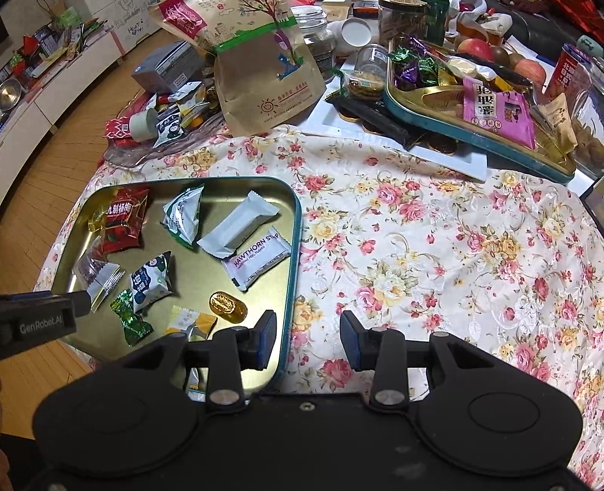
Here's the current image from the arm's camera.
tall brown paper bag (x, y): 264,71
gold metal tray position in the image: 294,242
the gold-foil candy @ 227,306 length estimate: 39 millimeters
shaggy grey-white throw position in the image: Not visible
white Hawthorn bar position in the image: 260,255
